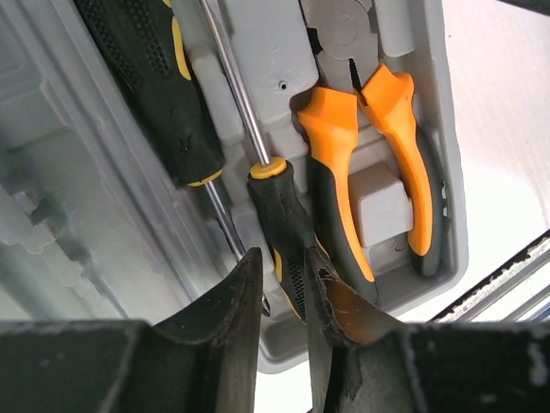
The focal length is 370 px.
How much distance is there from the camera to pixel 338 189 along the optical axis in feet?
0.486

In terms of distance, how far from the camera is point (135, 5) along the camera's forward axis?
10.6 cm

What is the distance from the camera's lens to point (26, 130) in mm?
126

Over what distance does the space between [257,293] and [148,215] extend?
4.9 centimetres

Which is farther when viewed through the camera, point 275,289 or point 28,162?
point 275,289

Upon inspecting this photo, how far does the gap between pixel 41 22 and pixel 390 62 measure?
0.116 m

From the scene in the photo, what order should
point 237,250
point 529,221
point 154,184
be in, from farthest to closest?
point 529,221 > point 237,250 > point 154,184

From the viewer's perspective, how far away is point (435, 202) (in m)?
0.163

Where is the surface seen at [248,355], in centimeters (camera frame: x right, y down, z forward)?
(-0.7, 3.7, 9.2)

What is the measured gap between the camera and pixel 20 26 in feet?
0.345

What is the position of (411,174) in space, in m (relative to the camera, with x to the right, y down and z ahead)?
(0.058, -0.013, 0.155)

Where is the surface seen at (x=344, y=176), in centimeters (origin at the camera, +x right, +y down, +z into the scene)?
(2.7, -1.2, 14.6)

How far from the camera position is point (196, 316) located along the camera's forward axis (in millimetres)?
81

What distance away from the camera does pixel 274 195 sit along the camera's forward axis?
14.2 cm

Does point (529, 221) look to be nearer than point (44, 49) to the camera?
No

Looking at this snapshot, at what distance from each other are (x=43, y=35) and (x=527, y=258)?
266mm

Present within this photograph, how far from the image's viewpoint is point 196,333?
0.227 feet

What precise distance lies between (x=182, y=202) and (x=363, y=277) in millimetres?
88

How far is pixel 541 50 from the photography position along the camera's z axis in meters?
0.172

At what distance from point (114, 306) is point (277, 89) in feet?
0.364

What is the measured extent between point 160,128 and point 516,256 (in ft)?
0.719

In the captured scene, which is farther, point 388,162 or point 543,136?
point 543,136

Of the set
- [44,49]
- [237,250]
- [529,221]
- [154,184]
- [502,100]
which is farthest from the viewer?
[529,221]
